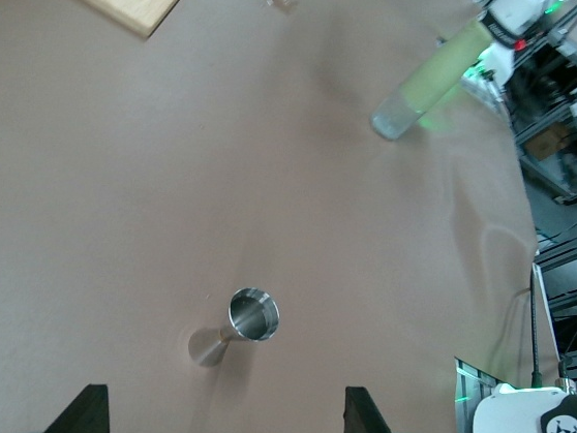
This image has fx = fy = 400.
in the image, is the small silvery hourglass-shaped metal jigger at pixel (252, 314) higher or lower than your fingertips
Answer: higher
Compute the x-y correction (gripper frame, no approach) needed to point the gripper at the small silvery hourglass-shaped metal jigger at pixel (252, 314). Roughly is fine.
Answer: right: 1 cm; down: 2 cm
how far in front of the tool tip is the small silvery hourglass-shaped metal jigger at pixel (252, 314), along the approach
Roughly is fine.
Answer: 20 cm
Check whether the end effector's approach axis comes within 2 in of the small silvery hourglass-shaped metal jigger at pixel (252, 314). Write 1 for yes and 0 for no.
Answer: 1
